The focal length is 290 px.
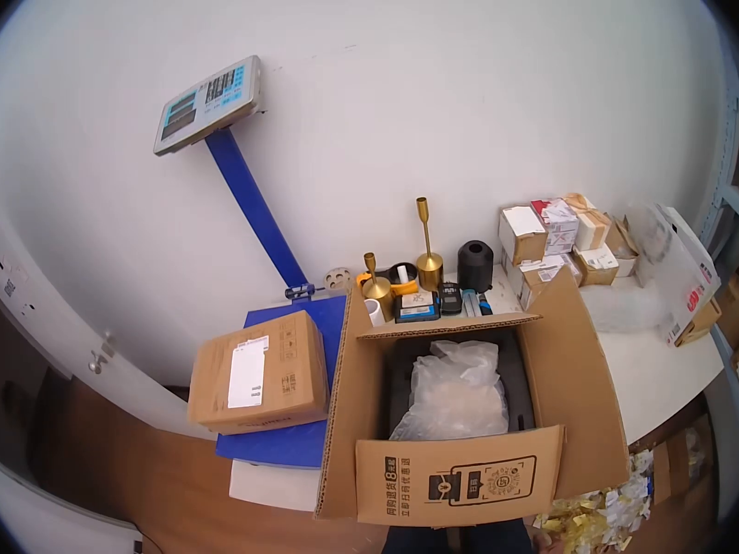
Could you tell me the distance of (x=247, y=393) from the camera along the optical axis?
442 mm

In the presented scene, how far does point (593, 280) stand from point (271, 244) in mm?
791

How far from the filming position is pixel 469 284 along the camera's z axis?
70.4cm

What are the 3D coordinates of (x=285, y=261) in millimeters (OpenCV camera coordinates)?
(-208, -38, 687)

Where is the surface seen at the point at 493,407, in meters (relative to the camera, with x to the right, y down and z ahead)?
(0.180, 0.188, 0.351)

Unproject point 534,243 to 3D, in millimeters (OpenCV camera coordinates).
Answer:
(368, -74, 554)

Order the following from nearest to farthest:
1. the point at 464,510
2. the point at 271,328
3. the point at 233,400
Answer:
the point at 464,510 < the point at 233,400 < the point at 271,328

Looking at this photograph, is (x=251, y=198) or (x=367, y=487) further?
(x=251, y=198)

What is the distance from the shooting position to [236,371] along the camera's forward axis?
483mm

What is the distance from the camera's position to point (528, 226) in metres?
0.562

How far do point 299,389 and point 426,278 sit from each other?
0.447 m

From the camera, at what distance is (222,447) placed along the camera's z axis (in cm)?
46.3

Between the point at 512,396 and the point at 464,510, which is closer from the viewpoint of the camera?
the point at 464,510

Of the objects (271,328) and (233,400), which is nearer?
(233,400)

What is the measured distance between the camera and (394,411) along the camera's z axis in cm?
40.8

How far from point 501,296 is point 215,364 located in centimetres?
70.1

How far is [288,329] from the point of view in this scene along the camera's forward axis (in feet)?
1.731

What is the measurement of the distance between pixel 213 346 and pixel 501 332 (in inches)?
22.80

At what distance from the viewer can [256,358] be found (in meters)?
0.494

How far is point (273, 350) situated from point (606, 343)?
74.2 centimetres

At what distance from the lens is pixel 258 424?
0.438m

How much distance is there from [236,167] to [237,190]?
52mm

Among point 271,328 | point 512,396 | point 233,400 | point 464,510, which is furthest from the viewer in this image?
point 271,328
